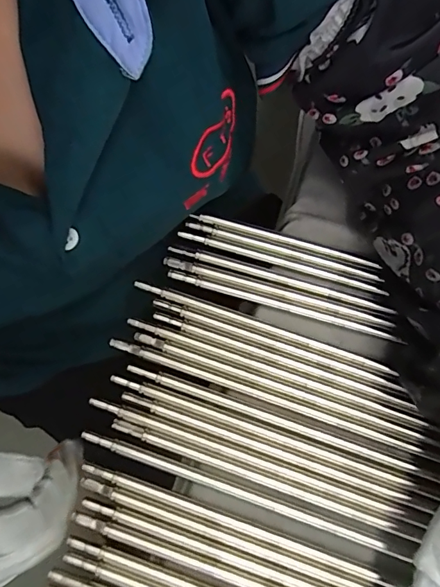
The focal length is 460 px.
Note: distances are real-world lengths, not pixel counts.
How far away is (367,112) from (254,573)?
0.240 m

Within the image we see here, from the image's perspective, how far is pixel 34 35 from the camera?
0.164 m

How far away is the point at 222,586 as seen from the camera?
0.241m

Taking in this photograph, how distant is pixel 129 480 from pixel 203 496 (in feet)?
0.137

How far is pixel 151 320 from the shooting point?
0.930ft

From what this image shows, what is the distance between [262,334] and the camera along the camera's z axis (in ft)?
0.931

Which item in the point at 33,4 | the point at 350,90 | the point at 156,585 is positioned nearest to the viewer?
the point at 33,4

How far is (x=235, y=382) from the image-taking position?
274mm

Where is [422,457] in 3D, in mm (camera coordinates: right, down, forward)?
(116, 94, 263)

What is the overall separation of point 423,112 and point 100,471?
0.244 meters

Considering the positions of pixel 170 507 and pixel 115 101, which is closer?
pixel 115 101

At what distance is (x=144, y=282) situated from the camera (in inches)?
11.37

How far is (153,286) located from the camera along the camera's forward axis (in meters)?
0.289

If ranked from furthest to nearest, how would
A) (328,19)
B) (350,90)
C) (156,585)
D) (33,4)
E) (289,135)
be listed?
1. (289,135)
2. (156,585)
3. (350,90)
4. (328,19)
5. (33,4)

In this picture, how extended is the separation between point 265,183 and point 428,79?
32.7 cm

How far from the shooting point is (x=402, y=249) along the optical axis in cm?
24.2

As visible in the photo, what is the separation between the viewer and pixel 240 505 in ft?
0.837

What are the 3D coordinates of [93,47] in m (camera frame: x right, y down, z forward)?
(-0.045, -0.088, 0.165)

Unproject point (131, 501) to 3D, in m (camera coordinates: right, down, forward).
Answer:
(-0.048, 0.114, 0.251)

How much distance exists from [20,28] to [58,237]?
3.25 inches

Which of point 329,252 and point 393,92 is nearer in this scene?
point 393,92

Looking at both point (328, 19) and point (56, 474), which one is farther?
point (56, 474)
